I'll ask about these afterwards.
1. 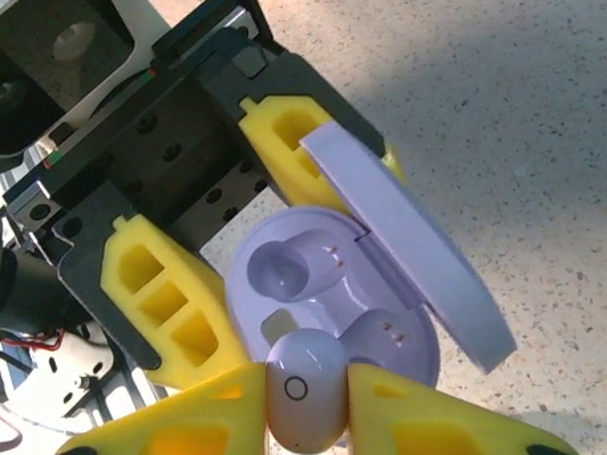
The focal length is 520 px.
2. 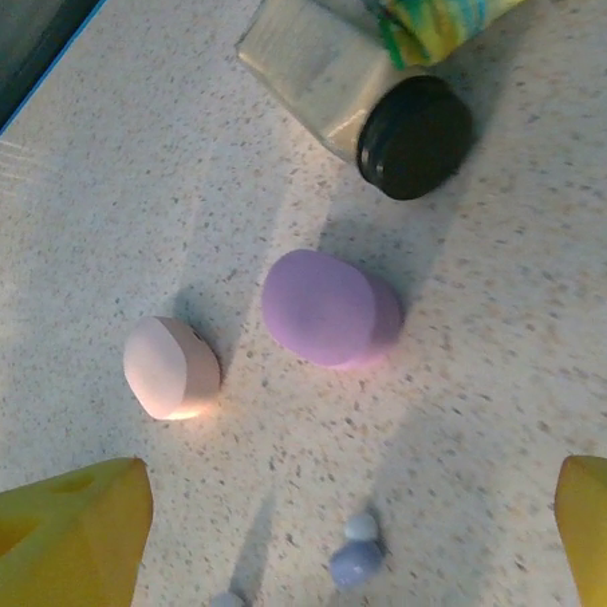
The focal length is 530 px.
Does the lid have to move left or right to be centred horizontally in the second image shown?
left
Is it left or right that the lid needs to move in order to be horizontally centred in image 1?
left
